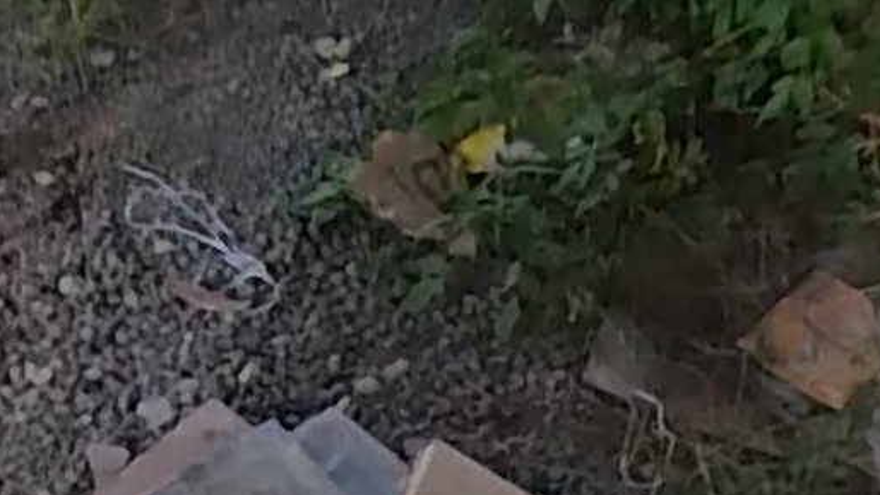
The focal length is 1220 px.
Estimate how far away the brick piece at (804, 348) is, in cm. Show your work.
Endpoints: (780, 381), (868, 296)
Real size ~ 8.9 cm
Size in pixels = sqrt((868 - 780)**2 + (381 - 296)**2) = 122 px
Distance = focal length * real size / size in pixels = 1220 * 8.9 / 122 = 89.0 cm
